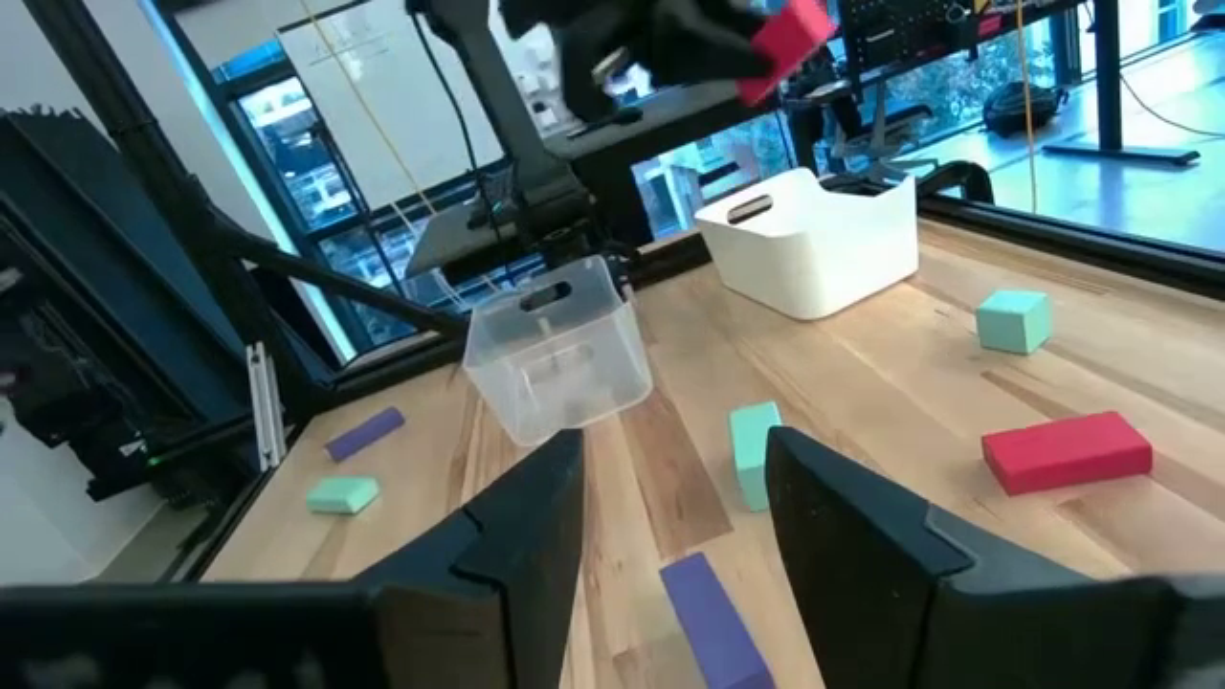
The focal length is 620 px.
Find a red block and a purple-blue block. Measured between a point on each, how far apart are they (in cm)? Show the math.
Red block: at (1074, 450), depth: about 28.7 cm
Purple-blue block: at (720, 642), depth: about 26.2 cm
Gap in the image plane: about 18.6 cm
Depth gap = 28.7 - 26.2 = 2.5 cm
Straight-line distance = sqrt(gap in the image plane^2 + depth gap^2) = sqrt(18.6^2 + 2.5^2) = 18.8 cm
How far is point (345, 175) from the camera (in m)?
2.847
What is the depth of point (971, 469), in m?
0.321
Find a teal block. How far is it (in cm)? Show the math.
Position in the image: (751, 422)
Edge pixels: (755, 406), (755, 510)
Apparent span = 510 - 406 = 104 px
True span: about 6.3 cm
Distance = focal length * true span / apparent span = 620 * 6.3 / 104 = 37.6 cm
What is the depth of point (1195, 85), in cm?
305.8
